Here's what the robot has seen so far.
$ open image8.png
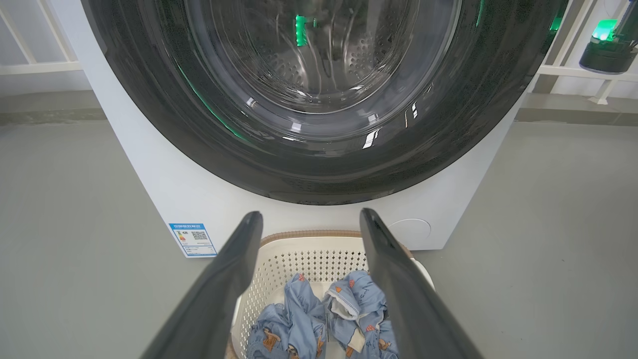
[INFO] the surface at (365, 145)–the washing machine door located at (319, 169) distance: 7 centimetres
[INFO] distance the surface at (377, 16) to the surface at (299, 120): 17 centimetres
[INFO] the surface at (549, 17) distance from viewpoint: 22 centimetres
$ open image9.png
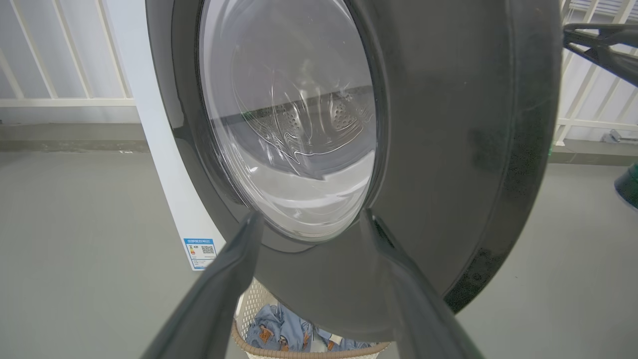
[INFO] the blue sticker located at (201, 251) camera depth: 58 centimetres
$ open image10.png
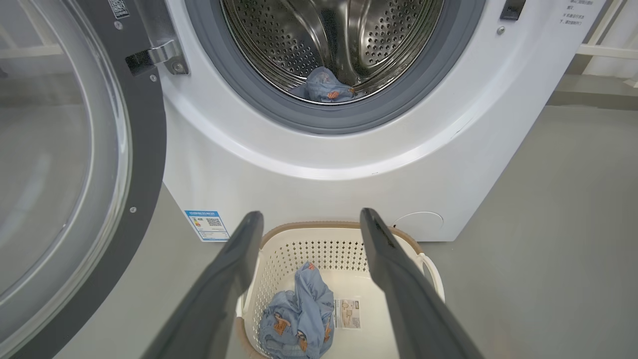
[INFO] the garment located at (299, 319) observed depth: 38 centimetres
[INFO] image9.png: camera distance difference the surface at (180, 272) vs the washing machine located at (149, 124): 21 centimetres
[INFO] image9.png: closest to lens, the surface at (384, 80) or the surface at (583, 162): the surface at (384, 80)
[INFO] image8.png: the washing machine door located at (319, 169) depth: 36 centimetres
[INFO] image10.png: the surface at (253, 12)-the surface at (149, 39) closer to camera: the surface at (149, 39)
